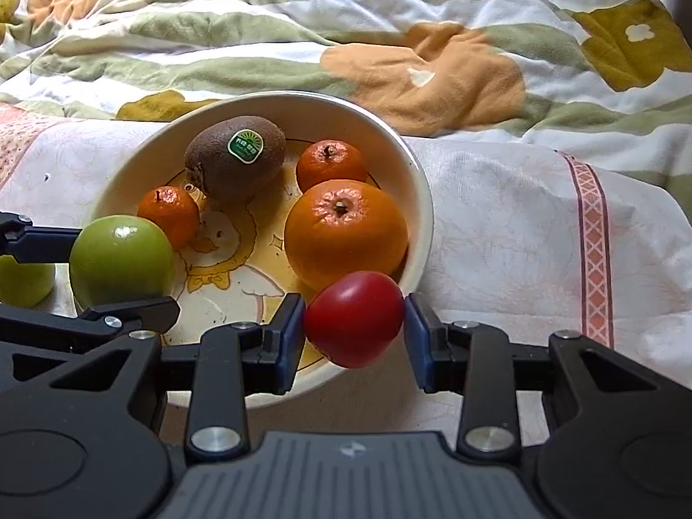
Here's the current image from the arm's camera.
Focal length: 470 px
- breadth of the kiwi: 0.058 m
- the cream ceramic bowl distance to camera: 0.291 m
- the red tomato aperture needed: 0.031 m
